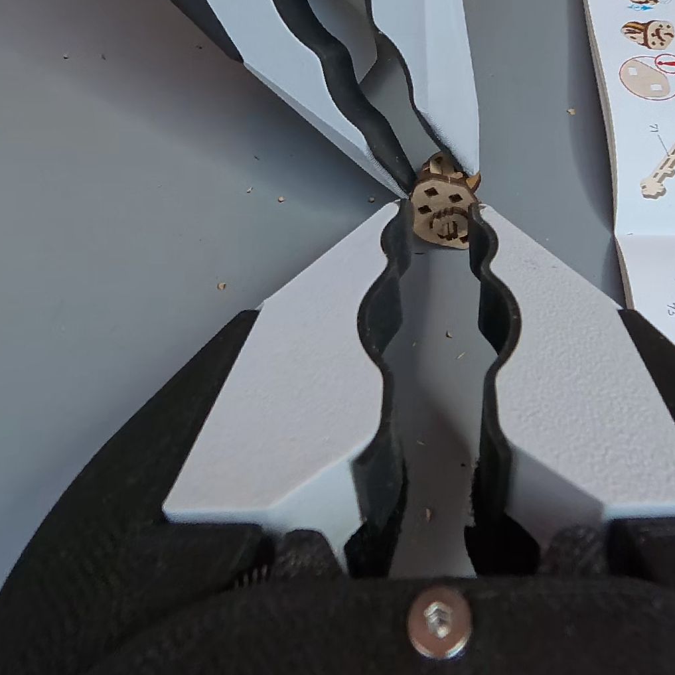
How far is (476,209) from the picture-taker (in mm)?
120

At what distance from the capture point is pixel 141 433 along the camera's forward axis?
83mm

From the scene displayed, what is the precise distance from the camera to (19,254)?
7.54 inches

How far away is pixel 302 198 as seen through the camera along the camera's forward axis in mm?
181

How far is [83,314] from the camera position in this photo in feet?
0.60

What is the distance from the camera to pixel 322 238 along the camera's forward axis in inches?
6.91

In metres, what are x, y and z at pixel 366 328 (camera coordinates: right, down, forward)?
(0.006, -0.003, 0.095)

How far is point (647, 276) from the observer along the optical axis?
0.481 feet

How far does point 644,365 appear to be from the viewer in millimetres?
77

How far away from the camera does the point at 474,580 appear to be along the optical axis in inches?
2.24
